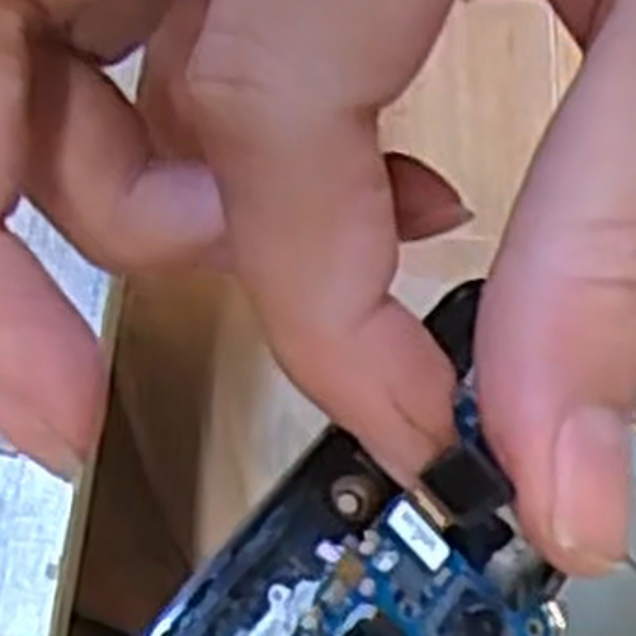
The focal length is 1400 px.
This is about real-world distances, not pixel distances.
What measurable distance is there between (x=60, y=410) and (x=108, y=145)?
0.118ft

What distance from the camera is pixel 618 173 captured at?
151mm

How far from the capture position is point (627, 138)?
152 millimetres

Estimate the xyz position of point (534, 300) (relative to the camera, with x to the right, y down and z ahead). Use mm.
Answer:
(23, -2, 151)

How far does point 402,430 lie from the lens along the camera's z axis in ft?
0.505

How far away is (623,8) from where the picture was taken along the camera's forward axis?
0.501ft

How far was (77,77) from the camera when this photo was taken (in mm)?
164

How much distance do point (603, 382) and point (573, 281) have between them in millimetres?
11

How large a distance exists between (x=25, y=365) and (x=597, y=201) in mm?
63

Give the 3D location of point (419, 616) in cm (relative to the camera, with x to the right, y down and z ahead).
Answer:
(1.1, 3.3, 15.4)

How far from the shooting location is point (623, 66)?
15.3 centimetres

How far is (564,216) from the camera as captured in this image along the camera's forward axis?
0.152 metres

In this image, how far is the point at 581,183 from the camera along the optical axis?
0.500 feet

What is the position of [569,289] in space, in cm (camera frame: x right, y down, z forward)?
(2.7, -0.3, 15.0)

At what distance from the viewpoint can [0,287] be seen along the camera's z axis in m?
0.143
